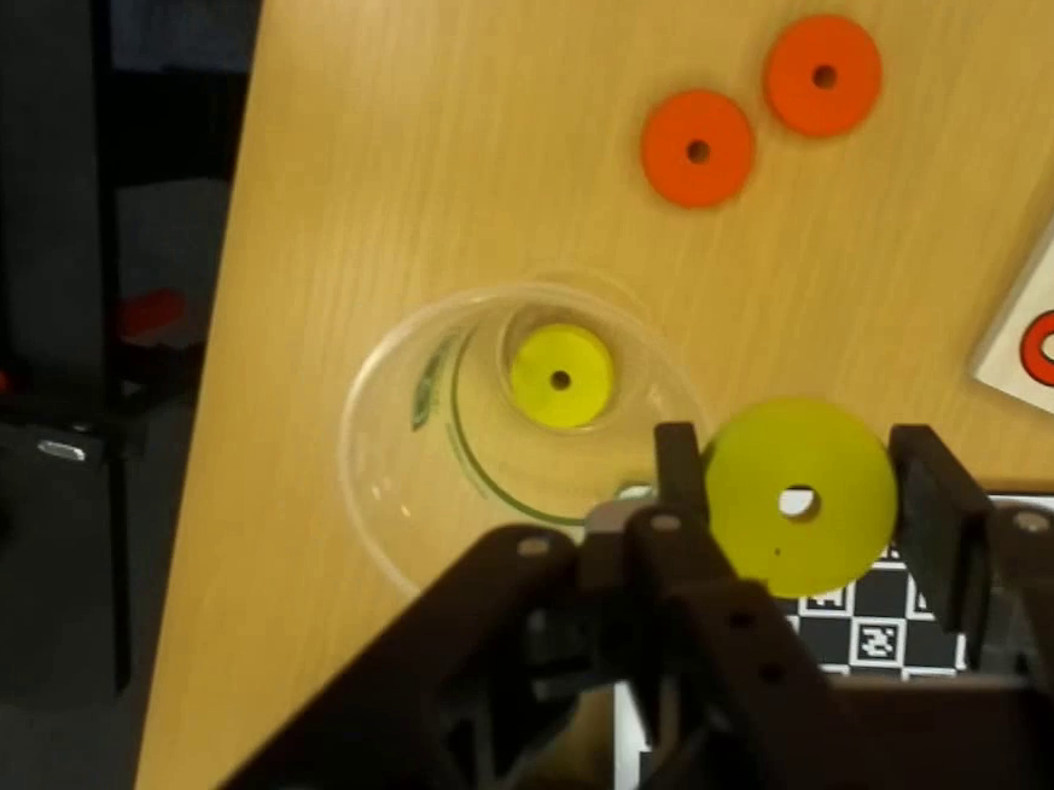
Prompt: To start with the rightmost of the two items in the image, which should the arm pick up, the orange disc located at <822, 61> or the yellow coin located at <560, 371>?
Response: the orange disc

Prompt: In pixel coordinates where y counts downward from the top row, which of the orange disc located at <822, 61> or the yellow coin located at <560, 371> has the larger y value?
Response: the yellow coin

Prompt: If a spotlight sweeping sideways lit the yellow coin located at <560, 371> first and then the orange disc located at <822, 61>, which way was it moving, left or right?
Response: right

